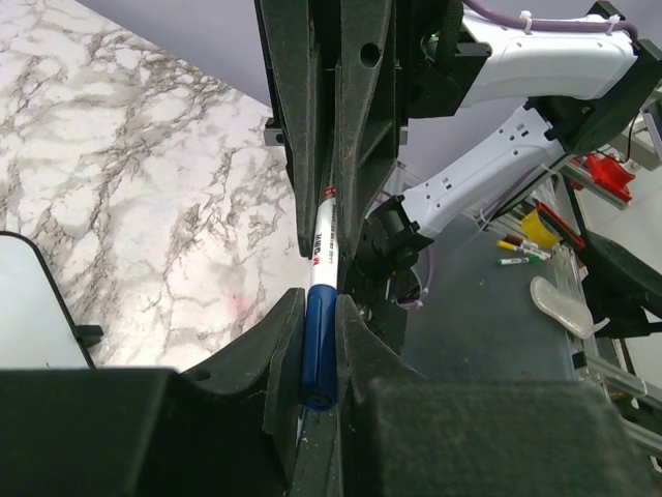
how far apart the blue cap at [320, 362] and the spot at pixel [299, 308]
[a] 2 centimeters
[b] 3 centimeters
a
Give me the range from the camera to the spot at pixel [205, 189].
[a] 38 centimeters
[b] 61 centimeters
b
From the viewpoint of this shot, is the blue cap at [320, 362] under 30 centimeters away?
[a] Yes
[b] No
a
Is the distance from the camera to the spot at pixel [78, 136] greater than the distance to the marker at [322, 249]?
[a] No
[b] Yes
b
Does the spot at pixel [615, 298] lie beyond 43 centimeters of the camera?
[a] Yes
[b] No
a
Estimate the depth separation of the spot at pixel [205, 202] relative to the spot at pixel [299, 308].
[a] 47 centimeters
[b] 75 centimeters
a
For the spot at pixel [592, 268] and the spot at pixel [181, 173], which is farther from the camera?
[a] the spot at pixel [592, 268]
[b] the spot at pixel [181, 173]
a
